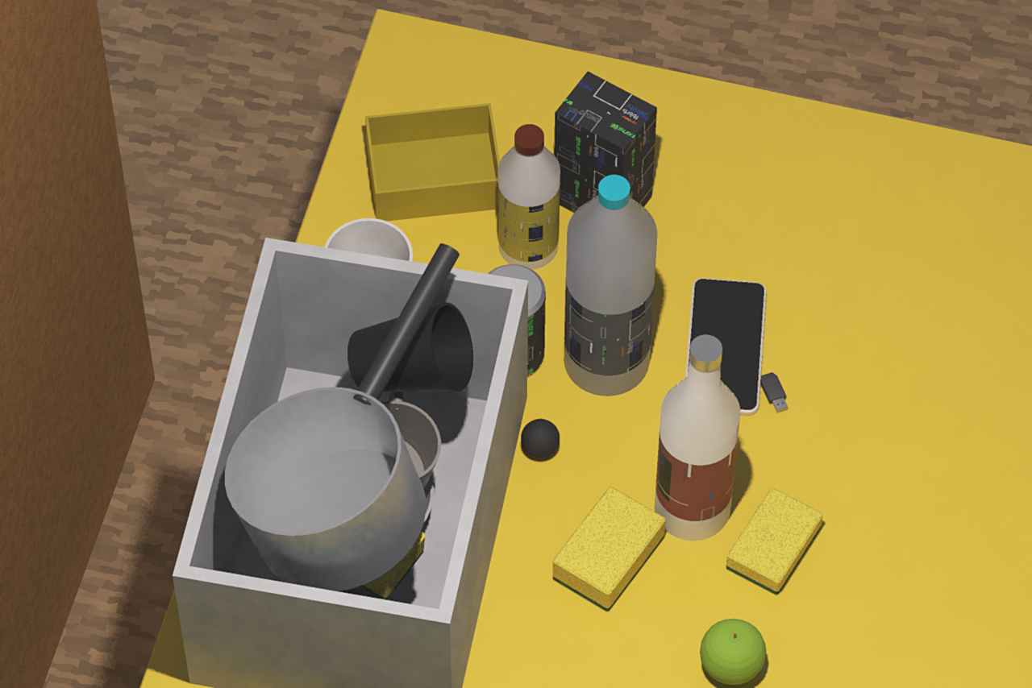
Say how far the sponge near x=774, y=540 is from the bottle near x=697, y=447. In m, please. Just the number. 0.18
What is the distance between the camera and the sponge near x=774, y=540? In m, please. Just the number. 3.63
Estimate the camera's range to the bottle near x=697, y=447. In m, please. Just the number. 3.51
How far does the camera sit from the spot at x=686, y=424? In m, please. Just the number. 3.50
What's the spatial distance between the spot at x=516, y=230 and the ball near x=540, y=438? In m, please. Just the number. 0.23
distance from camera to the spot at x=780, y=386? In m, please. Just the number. 3.75
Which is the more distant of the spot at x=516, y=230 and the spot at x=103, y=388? spot at x=103, y=388
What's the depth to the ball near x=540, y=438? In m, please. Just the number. 3.68
